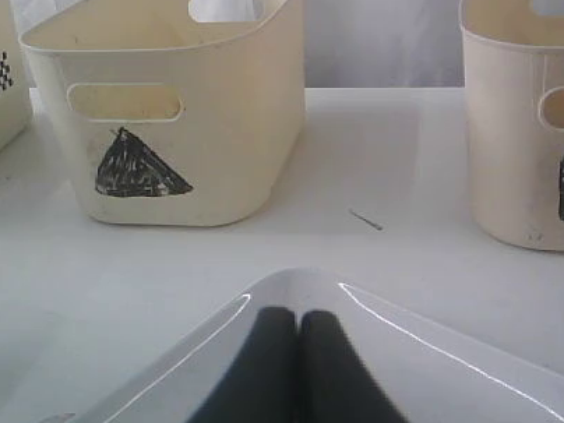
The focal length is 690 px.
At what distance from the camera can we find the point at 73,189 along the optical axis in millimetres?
571

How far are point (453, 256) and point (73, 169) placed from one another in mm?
297

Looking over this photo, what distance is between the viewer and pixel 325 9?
776 mm

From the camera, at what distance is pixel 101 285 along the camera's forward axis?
50.4 centimetres

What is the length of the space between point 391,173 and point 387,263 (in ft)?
0.428

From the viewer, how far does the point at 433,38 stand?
0.760m

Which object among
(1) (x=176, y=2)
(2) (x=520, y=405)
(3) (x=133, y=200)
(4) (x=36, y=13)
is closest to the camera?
(2) (x=520, y=405)

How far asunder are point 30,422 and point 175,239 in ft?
0.607

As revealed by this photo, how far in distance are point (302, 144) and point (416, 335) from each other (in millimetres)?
312

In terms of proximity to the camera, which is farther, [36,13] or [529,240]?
[36,13]

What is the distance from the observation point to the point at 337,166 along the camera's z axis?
618 mm

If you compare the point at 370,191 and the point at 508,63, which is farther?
the point at 370,191

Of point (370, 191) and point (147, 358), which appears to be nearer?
point (147, 358)

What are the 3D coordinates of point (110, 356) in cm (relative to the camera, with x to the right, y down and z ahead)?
(-10.5, 8.9, 43.5)

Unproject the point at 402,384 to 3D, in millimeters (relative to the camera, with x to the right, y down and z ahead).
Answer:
(64, 92, 371)

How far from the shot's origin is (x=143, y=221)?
1.834ft

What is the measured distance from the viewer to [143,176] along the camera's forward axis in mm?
526

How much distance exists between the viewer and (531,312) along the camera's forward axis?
16.84 inches

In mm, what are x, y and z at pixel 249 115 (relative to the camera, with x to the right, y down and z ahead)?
(-24, -71, 503)

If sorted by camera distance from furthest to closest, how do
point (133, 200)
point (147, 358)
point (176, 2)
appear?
point (176, 2)
point (133, 200)
point (147, 358)

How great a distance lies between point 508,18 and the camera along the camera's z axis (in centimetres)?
59.5

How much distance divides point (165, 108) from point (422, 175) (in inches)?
8.84

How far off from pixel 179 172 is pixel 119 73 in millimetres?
89
